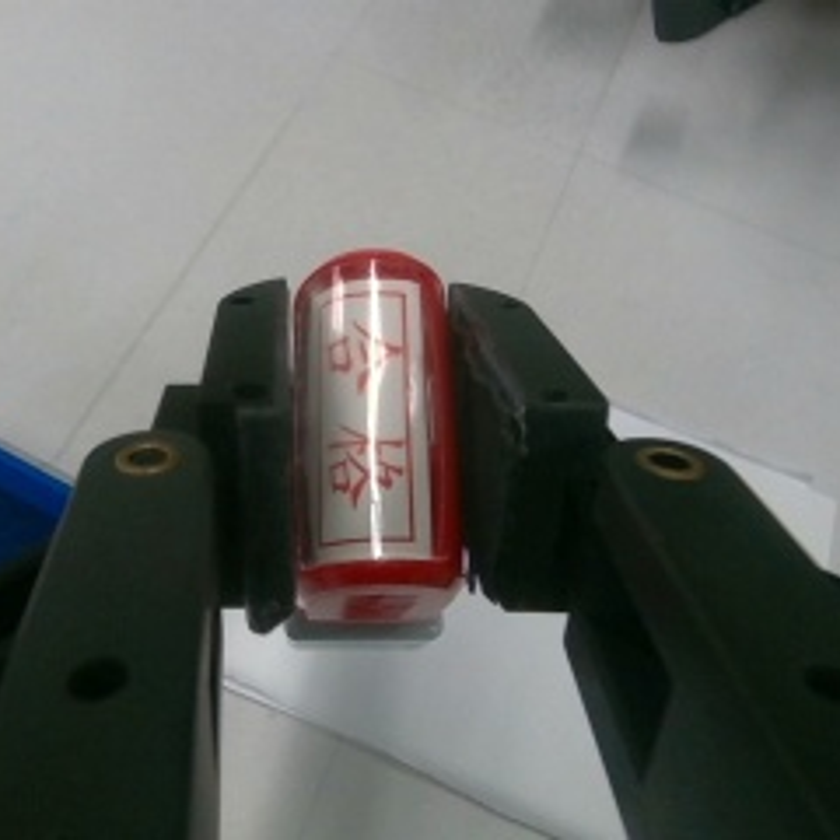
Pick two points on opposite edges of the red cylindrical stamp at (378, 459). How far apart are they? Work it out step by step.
Actual span ≈ 5.1 cm
Edges: (378, 253), (378, 621)
Span in pixels = 621 − 253 = 368 px
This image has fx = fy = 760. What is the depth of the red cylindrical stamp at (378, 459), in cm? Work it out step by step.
Depth = focal length × actual span / span in pixels = 760 × 5.1 / 368 = 10.5 cm
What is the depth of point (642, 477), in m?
0.077
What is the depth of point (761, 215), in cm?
25.6
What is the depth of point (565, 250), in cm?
24.0
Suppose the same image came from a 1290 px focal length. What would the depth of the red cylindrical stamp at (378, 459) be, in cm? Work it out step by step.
Depth = focal length × actual span / span in pixels = 1290 × 5.1 / 368 = 17.9 cm
